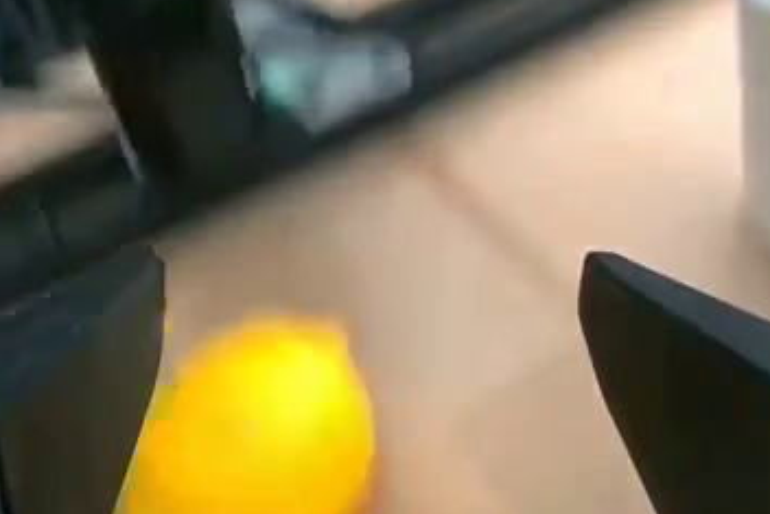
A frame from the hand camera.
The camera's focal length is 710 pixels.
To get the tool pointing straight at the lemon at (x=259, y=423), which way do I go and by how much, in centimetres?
left 2.2 cm, down 4.5 cm
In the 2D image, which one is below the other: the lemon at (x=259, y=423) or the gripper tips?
the lemon at (x=259, y=423)
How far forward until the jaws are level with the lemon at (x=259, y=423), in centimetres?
1.9 cm
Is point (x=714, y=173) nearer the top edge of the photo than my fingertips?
yes
